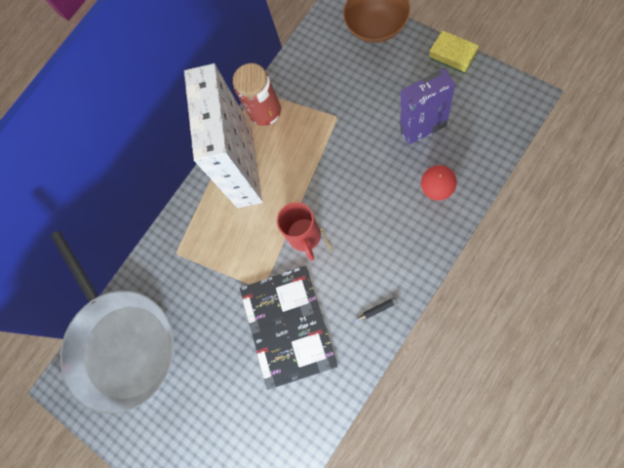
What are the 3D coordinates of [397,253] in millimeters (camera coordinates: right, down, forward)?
(172, 40, 1088)

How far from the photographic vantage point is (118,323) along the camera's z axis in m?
1.133

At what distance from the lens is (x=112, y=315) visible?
1140 millimetres

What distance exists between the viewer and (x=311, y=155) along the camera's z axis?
1170 mm

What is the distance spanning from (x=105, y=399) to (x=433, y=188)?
0.776m

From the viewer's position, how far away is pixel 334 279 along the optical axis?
1094 mm

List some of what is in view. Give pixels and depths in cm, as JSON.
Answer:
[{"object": "book", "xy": [288, 328], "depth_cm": 106.9}, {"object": "pan", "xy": [113, 345], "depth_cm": 112.2}, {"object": "marker", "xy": [377, 309], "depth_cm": 105.1}, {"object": "bowl", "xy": [375, 19], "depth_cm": 123.2}]

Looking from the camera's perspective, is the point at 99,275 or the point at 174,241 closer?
the point at 174,241

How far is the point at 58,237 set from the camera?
1131mm

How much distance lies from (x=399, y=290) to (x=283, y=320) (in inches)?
9.36

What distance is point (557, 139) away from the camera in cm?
189.9

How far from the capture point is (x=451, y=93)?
1.008 meters

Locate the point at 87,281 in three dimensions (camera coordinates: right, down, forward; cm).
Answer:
(-46.6, 9.8, 112.1)

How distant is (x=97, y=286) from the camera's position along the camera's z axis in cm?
164.6

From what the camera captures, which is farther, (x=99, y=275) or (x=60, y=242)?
(x=99, y=275)

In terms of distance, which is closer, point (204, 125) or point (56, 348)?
point (204, 125)

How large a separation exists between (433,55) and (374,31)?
150mm

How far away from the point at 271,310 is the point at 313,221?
0.206 m
